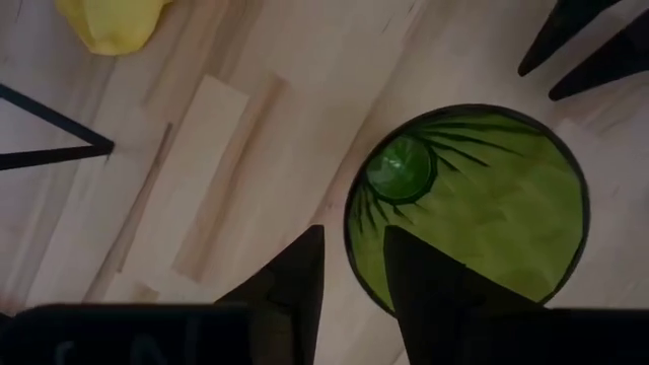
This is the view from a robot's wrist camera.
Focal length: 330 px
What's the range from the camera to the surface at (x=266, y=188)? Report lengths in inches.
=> about 11.6in
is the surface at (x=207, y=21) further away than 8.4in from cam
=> yes
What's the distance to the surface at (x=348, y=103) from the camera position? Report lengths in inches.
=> about 11.1in
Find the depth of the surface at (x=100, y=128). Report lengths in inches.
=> about 11.2in
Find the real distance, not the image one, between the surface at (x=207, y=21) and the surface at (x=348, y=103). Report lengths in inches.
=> about 5.3in
